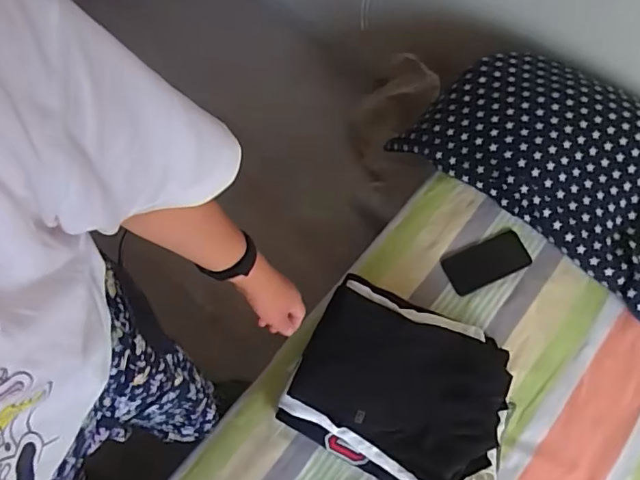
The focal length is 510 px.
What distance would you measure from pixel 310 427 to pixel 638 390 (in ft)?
1.961

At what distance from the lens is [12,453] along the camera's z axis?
1.178 ft

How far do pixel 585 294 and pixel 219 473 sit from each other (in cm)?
73.6

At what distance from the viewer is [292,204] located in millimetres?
1470

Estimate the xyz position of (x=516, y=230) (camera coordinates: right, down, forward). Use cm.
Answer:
(39.1, -1.8, 101.9)

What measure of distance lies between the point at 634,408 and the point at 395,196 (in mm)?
777

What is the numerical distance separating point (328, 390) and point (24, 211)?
2.009ft

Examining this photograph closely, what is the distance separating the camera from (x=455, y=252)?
1009mm

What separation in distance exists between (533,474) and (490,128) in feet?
2.093

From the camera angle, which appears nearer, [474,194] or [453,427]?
[453,427]

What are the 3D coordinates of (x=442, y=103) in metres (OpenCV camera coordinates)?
(0.258, -0.286, 1.076)

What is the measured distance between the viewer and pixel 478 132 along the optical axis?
1028mm

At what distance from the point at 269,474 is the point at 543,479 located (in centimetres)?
46.0

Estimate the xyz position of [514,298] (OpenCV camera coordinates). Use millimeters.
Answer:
(370, 111, 976)

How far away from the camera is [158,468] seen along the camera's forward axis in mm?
1154

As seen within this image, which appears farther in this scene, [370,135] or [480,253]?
[370,135]

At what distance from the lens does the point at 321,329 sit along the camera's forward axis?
0.810 m

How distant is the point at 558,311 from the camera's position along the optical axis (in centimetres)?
96.0

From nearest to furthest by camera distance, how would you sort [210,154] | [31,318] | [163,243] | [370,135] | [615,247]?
[31,318], [210,154], [163,243], [615,247], [370,135]

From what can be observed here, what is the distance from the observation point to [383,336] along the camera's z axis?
788 millimetres

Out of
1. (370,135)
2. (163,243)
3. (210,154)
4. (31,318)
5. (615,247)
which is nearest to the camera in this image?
(31,318)

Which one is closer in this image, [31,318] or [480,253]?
[31,318]

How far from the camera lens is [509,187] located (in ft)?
3.212
